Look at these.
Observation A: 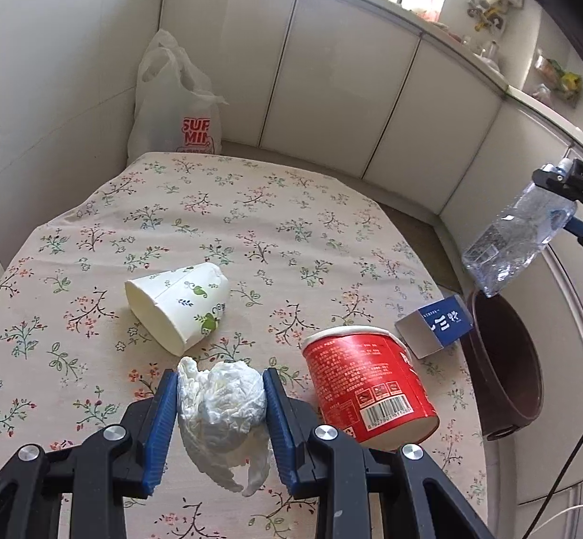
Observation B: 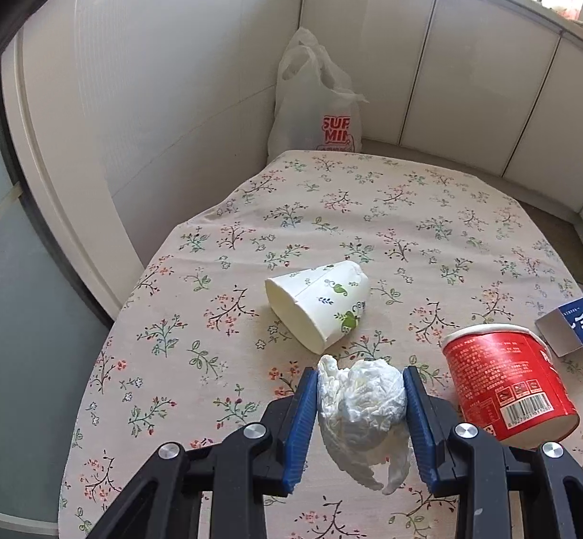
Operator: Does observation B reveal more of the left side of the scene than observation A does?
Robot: Yes
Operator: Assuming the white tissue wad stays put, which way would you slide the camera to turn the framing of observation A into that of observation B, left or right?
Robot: Left
